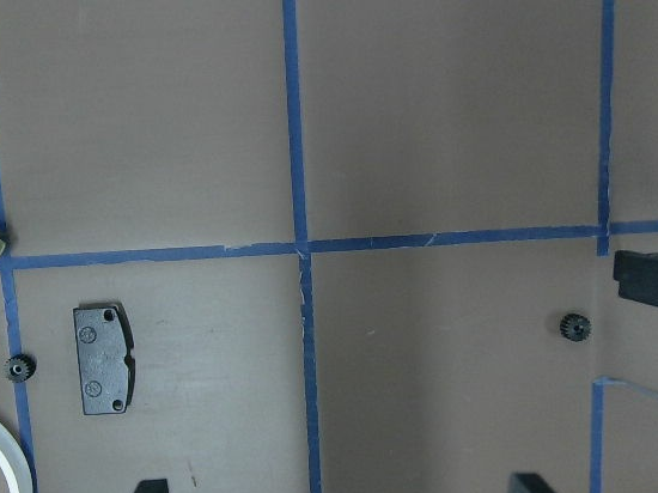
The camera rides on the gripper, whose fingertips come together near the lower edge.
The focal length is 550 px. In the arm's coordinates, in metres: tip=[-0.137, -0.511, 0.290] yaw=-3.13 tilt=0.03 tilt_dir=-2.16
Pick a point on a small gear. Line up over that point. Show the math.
Small gear: at (20, 367)
Spot straight below the gripper: (304, 326)
Error right in the image ≈ -0.230 m
Error up in the image ≈ -0.027 m
Image right, in the arm's axes = (cos(yaw), sin(yaw)) = (cos(-3.13), sin(-3.13)) = (-1.000, -0.012)
Image up, in the arm's axes = (-sin(yaw), cos(yaw)) = (0.012, -1.000)
Move = error right × image right + error up × image up = -0.230 × (-1.000, -0.012) + (-0.027) × (0.012, -1.000) = (0.230, 0.030) m
Goal = tip + move = (-0.137, -0.511) + (0.230, 0.030) = (0.093, -0.481) m
Length of the move = √(0.230² + 0.030²) = 0.232 m
Lined up before the move (within 0.02 m)? 0.232 ≥ 0.02, so no
